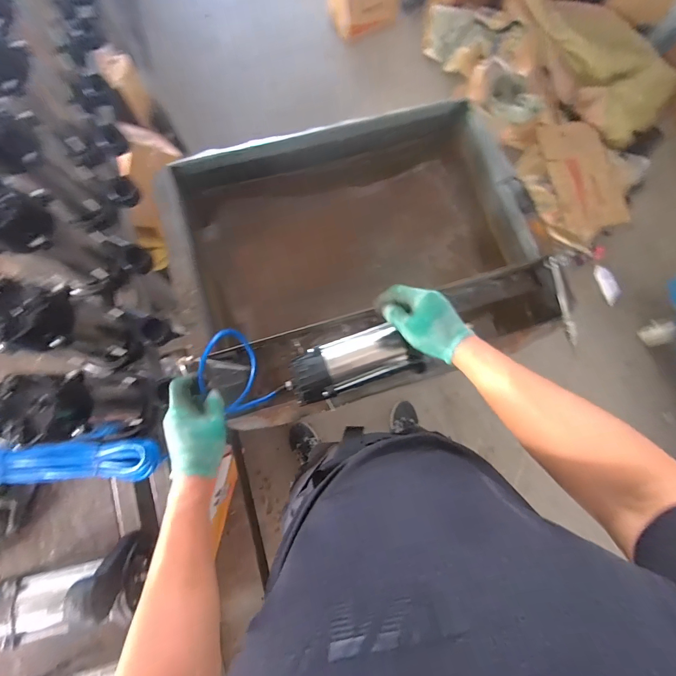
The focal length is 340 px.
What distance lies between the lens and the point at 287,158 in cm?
75.7

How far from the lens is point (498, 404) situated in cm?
42.3

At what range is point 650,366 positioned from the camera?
1344 millimetres

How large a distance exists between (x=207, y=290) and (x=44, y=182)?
0.312 m

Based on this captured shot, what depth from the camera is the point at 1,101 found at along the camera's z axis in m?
0.490

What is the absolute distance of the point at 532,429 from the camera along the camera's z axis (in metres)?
0.393

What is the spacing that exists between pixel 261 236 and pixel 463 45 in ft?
4.793

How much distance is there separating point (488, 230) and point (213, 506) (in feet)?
3.793

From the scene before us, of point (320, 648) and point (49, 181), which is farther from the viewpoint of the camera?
point (49, 181)

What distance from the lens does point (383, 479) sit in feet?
1.274

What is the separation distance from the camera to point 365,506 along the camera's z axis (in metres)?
0.372

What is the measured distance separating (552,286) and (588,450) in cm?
42.0

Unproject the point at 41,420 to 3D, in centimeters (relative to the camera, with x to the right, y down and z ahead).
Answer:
(-35.4, 9.9, 40.6)

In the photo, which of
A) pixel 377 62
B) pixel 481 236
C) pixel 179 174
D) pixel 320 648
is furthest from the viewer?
pixel 377 62

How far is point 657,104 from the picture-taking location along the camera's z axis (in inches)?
62.35

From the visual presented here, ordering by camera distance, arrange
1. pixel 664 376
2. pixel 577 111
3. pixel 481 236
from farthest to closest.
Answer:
pixel 577 111
pixel 664 376
pixel 481 236

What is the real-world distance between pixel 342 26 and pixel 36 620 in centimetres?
222.2

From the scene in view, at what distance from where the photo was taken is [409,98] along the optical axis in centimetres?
187.3

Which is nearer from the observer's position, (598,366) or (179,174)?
(179,174)

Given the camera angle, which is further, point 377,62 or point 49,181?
point 377,62

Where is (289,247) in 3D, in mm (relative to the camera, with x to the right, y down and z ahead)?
(-119, -222, 831)

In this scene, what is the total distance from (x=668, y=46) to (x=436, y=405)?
6.592 feet

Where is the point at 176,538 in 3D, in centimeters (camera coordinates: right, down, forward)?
(-18.4, 22.8, 38.6)
